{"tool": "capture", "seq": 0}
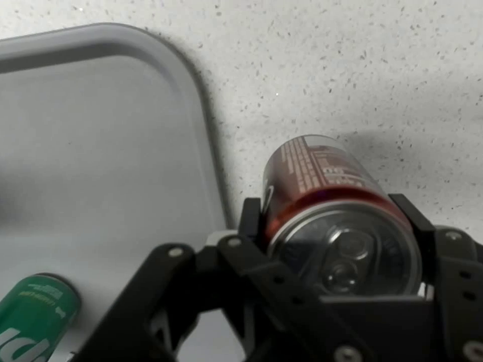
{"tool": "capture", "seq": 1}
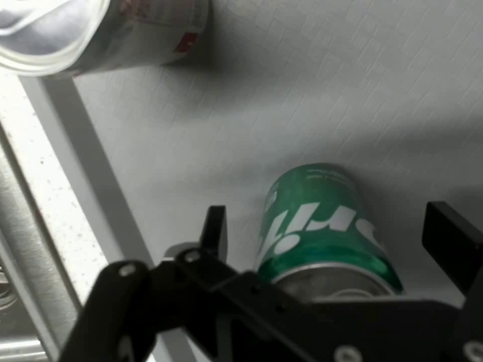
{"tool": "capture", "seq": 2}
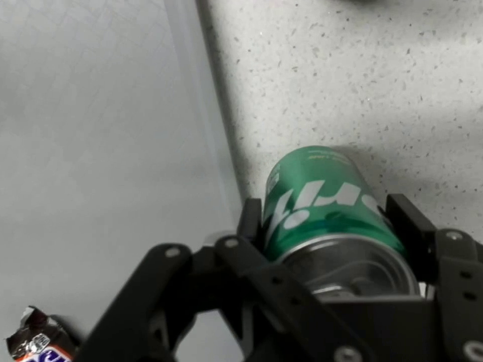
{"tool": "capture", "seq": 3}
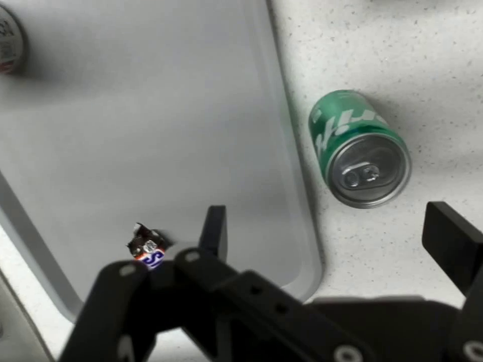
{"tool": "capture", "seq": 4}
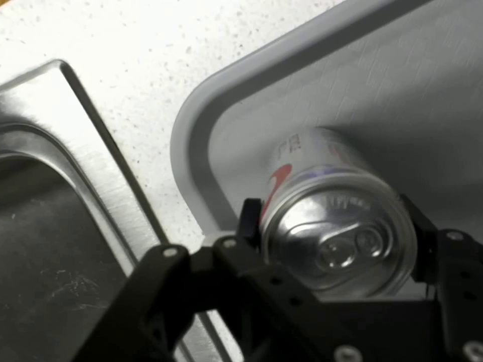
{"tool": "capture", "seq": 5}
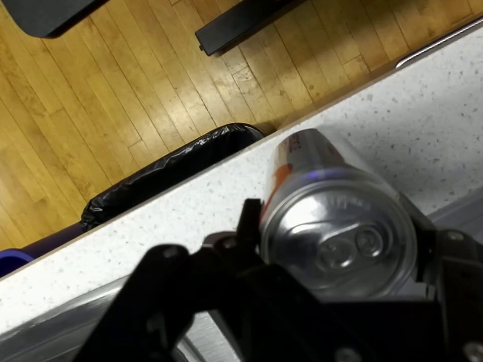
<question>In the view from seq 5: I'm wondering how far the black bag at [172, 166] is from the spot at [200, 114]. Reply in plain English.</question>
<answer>49.2 centimetres or so.</answer>
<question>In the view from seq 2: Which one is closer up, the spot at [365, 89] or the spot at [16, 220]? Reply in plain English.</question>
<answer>The spot at [365, 89] is closer.</answer>
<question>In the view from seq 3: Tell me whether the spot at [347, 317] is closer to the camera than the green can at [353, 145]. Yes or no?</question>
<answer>yes</answer>
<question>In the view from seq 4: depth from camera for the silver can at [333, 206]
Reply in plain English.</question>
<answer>I'd say 13.0 centimetres.</answer>
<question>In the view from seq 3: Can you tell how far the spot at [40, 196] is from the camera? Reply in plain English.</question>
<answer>Looks like 37.5 centimetres.</answer>
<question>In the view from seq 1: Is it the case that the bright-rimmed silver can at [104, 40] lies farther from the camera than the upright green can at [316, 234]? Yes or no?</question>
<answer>no</answer>
